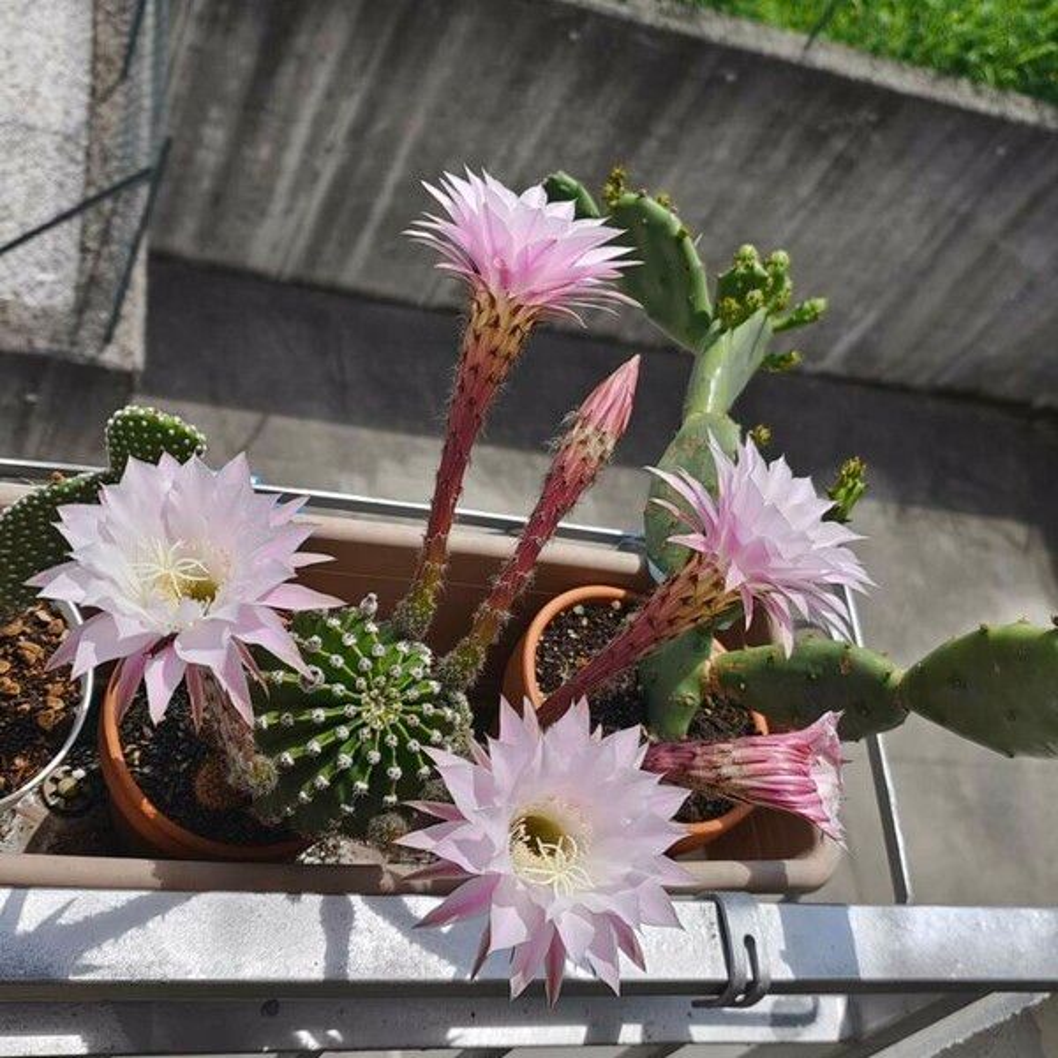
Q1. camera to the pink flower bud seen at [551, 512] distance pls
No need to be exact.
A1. 0.78 m

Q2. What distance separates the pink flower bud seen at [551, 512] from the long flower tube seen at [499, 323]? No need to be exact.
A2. 0.08 m

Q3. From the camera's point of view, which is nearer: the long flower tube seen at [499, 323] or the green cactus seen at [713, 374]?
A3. the long flower tube

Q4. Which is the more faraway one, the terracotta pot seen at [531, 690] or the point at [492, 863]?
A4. the terracotta pot seen at [531, 690]

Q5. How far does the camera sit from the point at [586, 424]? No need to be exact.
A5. 0.78 m

